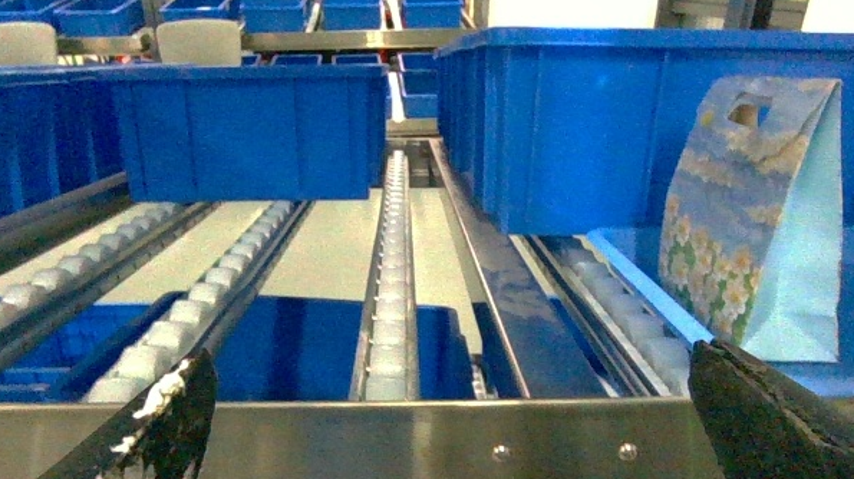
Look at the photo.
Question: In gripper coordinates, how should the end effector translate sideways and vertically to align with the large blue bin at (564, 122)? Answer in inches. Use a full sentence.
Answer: The alignment correction needed for the large blue bin at (564, 122) in the gripper frame is 4.8 in right and 3.7 in down.

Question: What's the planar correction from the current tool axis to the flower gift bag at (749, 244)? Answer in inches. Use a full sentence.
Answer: In the tool frame, pointing the fingers straight at the flower gift bag at (749, 244) calls for a shift of 7.4 in right and 4.1 in down.

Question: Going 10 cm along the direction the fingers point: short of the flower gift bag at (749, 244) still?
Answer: Yes.

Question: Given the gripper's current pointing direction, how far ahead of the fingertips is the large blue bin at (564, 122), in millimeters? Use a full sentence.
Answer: The approach depth from the fingertips to the large blue bin at (564, 122) is about 380 mm.

